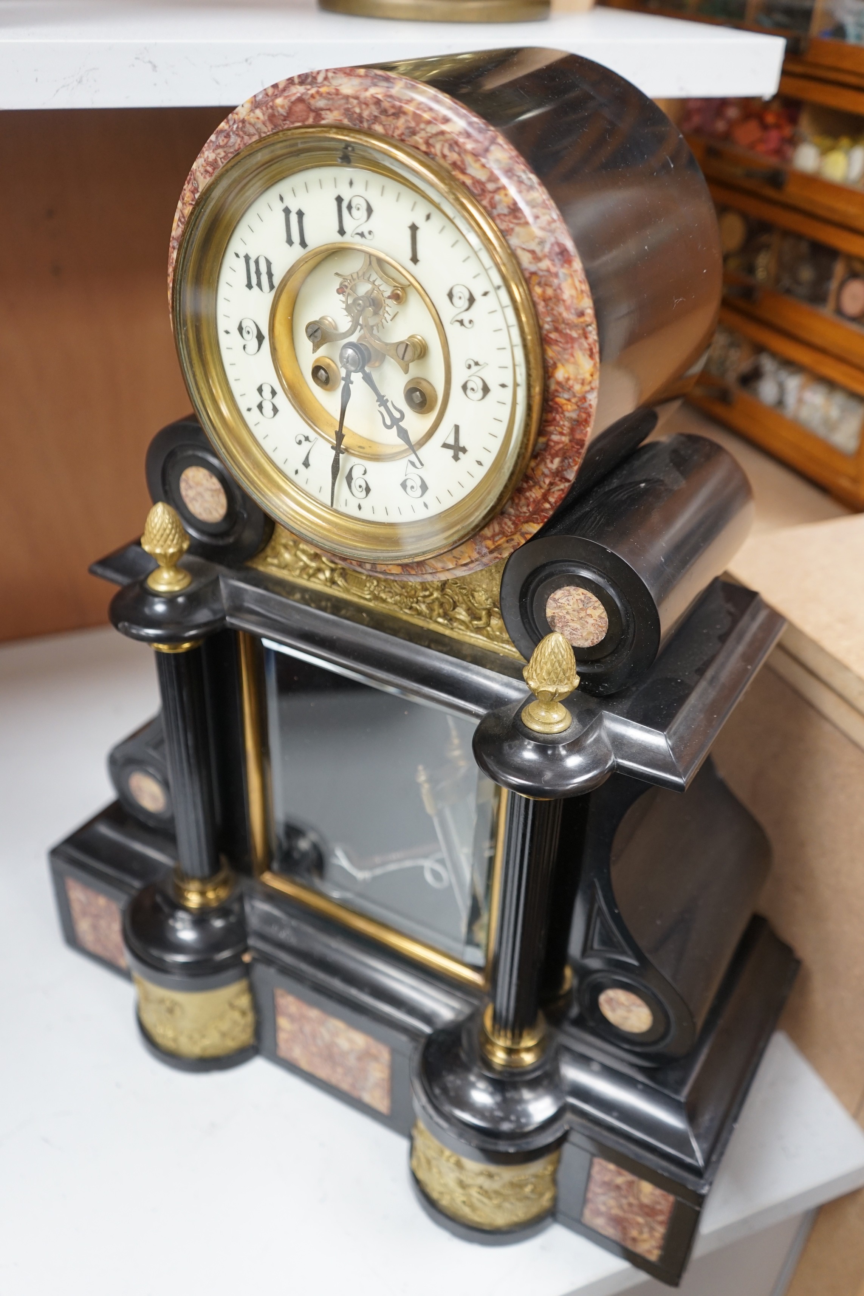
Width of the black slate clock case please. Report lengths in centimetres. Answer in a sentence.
Width-wise, the black slate clock case comes in at 24.6 cm.
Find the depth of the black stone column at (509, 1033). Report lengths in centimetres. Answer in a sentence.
The camera is separated from the black stone column at (509, 1033) by 59.4 cm.
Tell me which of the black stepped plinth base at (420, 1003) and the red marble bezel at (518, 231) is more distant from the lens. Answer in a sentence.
Of the black stepped plinth base at (420, 1003) and the red marble bezel at (518, 231), the one with the larger depth is the black stepped plinth base.
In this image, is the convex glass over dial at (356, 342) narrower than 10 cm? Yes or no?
no
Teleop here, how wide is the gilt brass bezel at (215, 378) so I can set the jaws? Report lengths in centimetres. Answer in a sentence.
To fit around the gilt brass bezel at (215, 378), the fingers should spread 13.5 cm.
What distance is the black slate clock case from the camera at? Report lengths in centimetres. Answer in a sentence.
In camera coordinates, the black slate clock case has a depth of 55.7 cm.
